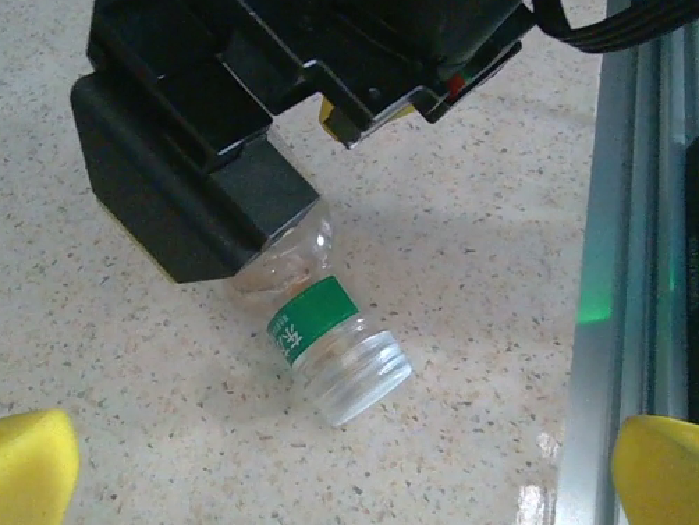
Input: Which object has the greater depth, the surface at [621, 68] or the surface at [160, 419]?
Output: the surface at [621, 68]
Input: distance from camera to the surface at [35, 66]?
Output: 12.4 inches
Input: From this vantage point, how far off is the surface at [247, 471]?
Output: 8.6 inches
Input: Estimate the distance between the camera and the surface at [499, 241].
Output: 11.2 inches
